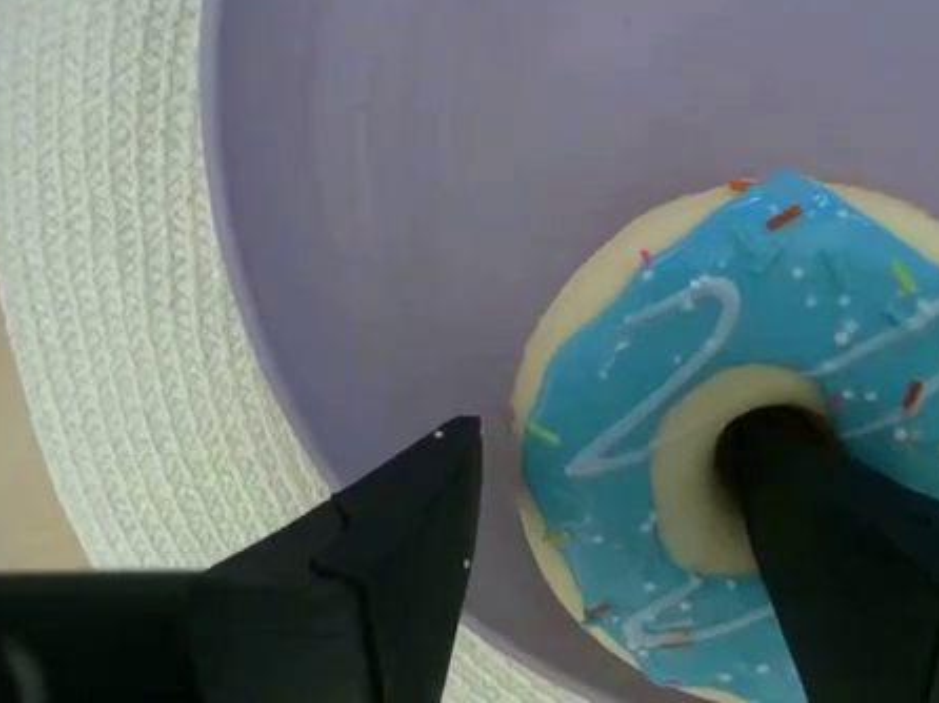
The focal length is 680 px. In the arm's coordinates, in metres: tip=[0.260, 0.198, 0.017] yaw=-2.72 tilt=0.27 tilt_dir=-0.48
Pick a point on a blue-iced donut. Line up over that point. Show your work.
Blue-iced donut: at (864, 396)
Going straight down, the gripper lands at: (615, 449)
Error right in the image ≈ 0.033 m
Error up in the image ≈ 0.014 m
Image right, in the arm's axes = (cos(yaw), sin(yaw)) = (cos(-2.72), sin(-2.72)) = (-0.912, -0.409)
Image up, in the arm's axes = (-sin(yaw), cos(yaw)) = (0.409, -0.912)
Move = error right · image right + error up · image up = 0.033 · (-0.912, -0.409) + 0.014 · (0.409, -0.912) = (-0.024, -0.026) m
New position = tip + move = (0.260, 0.198) + (-0.024, -0.026) = (0.236, 0.172) m
Length of the move = √((-0.024)² + (-0.026)²) = 0.035 m
Lined up already (within 0.02 m)? 0.035 ≥ 0.02, so no
